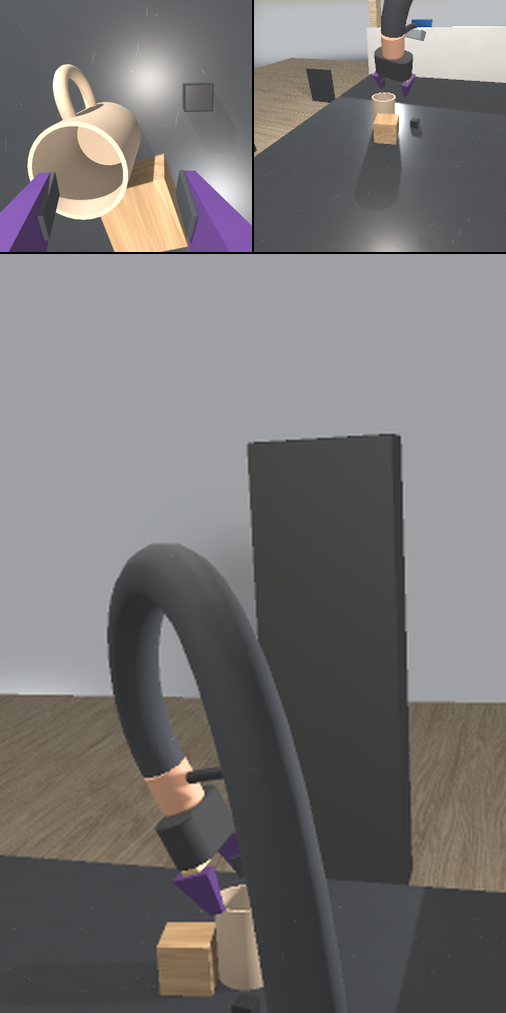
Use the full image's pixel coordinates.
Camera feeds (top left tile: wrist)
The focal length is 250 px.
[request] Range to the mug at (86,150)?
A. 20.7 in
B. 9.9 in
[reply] B
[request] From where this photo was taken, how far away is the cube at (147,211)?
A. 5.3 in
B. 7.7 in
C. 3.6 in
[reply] B
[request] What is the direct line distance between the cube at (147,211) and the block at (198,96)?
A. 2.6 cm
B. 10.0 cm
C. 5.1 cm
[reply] B
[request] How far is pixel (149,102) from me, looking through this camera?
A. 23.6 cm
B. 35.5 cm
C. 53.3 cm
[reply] A
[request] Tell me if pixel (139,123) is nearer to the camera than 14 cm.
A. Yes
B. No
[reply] B
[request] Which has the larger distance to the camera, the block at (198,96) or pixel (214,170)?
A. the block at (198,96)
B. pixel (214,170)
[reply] B
